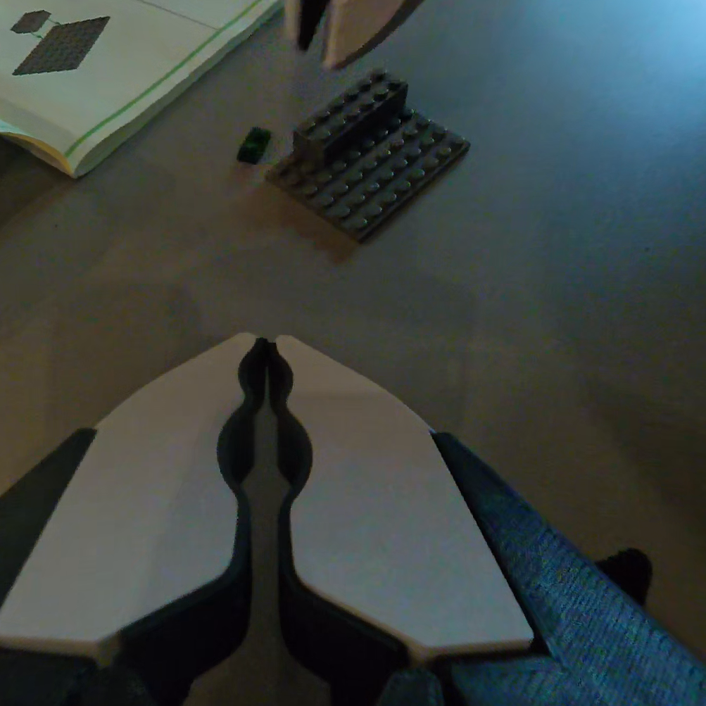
Query: Can you tell how far the table at pixel [621, 326] is from the camera?
Result: Approximately 19.7 centimetres.
Query: Which one is more in the foreground, the spot at [483, 676] or the open instruction booklet at pixel [50, 12]?
Result: The spot at [483, 676] is closer.
Query: depth from camera for the spot at [483, 535]
Result: I'd estimate 7.9 centimetres.
Query: Can you tell how far the spot at [269, 605] is from the camera?
Result: The depth is 14.4 centimetres.
Query: Answer this for the image: the spot at [650, 700] closer to the camera than the spot at [684, 441]? Return a boolean.
Result: True
Query: Judging by depth only, is the spot at [164, 160] nearer to the viewer than the spot at [320, 545]? Return a boolean.
Result: False
